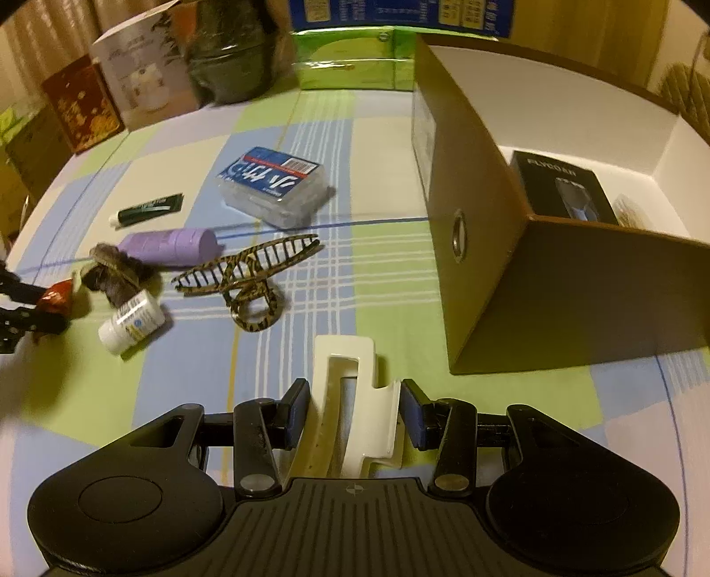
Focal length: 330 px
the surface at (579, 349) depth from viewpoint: 15 centimetres.
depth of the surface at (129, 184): 30 centimetres.
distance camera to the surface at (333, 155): 29 centimetres.
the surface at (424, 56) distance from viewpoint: 18 centimetres.
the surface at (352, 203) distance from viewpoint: 25 centimetres.
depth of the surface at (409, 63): 32 centimetres.
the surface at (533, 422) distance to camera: 8 centimetres.
